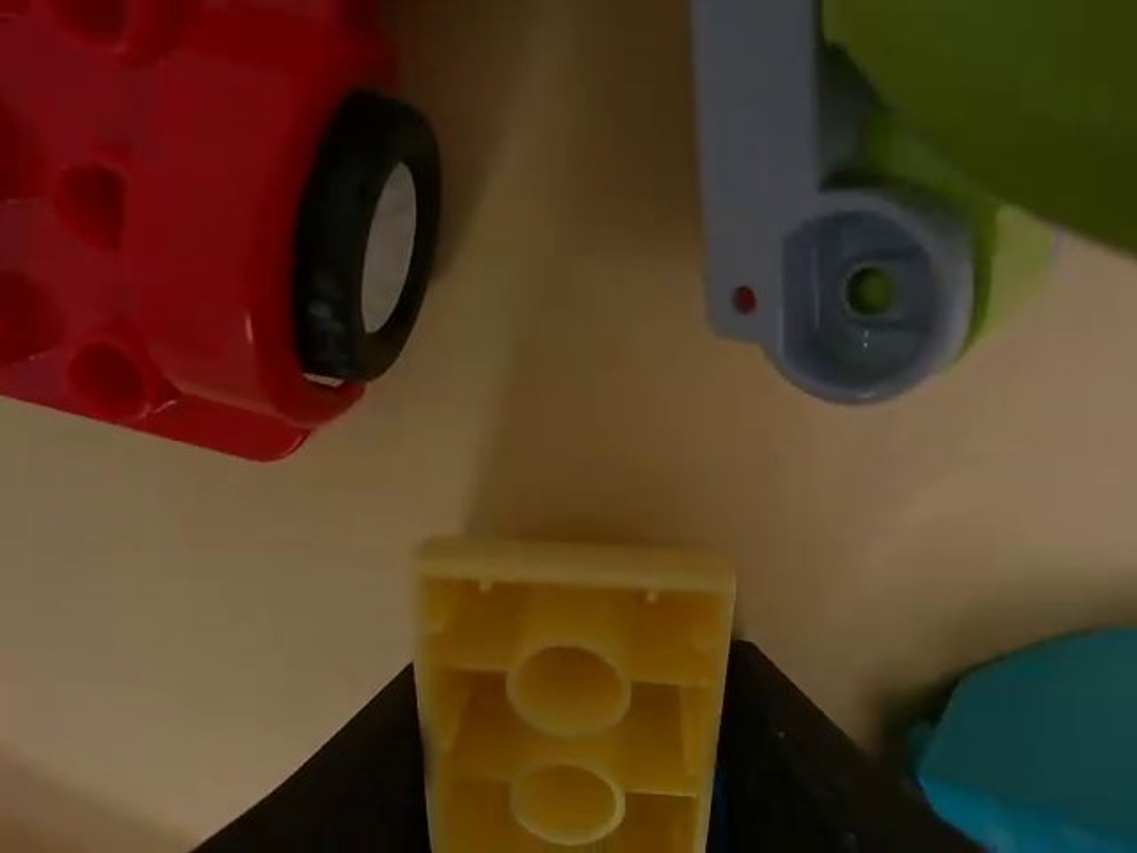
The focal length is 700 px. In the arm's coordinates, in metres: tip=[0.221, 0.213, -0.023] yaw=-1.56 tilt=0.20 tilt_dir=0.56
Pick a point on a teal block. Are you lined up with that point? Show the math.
Teal block: at (1040, 738)
Spot straight below the gripper: (587, 685)
Error right in the picture ≈ 0.054 m
Error up in the picture ≈ 0.003 m
Picture right, in the arm's axes = (cos(yaw), sin(yaw)) = (cos(-1.56), sin(-1.56)) = (0.011, -1.000)
Picture up, in the arm's axes = (-sin(yaw), cos(yaw)) = (1.000, 0.011)
Move = error right × picture right + error up × picture up = 0.054 × (0.011, -1.000) + 0.003 × (1.000, 0.011) = (0.004, -0.054) m
Target = tip + move = (0.221, 0.213) + (0.004, -0.054) = (0.225, 0.159) m
Distance to move = √(0.004² + (-0.054)²) = 0.054 m
Lined up (within 0.02 m)? 0.054 ≥ 0.02, so no
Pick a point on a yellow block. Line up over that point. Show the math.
Yellow block: at (572, 702)
Spot straight below the gripper: (587, 685)
Error right in the picture ≈ 0.000 m
Error up in the picture ≈ 0.011 m (measured parallel to the ground, though from here the point appears below the landing spot)
Picture right, in the arm's axes = (cos(yaw), sin(yaw)) = (cos(-1.56), sin(-1.56)) = (0.011, -1.000)
Picture up, in the arm's axes = (-sin(yaw), cos(yaw)) = (1.000, 0.011)
Move = error right × picture right + error up × picture up = 0.000 × (0.011, -1.000) + 0.011 × (1.000, 0.011) = (0.011, 0.000) m
Target = tip + move = (0.221, 0.213) + (0.011, 0.000) = (0.232, 0.213) m
Distance to move = √(0.011² + 0.000²) = 0.011 m
Lined up already (within 0.02 m)? 0.011 < 0.02, so yes
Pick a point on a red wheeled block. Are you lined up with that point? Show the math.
Red wheeled block: at (196, 231)
Spot straight below the gripper: (587, 685)
Error right in the picture ≈ -0.026 m
Error up in the picture ≈ 0.060 m
Picture right, in the arm's axes = (cos(yaw), sin(yaw)) = (cos(-1.56), sin(-1.56)) = (0.011, -1.000)
Picture up, in the arm's axes = (-sin(yaw), cos(yaw)) = (1.000, 0.011)
Move = error right × picture right + error up × picture up = -0.026 × (0.011, -1.000) + 0.060 × (1.000, 0.011) = (0.060, 0.027) m
Target = tip + move = (0.221, 0.213) + (0.060, 0.027) = (0.281, 0.240) m
Distance to move = √(0.060² + 0.027²) = 0.066 m
Lined up (within 0.02 m)? 0.066 ≥ 0.02, so no
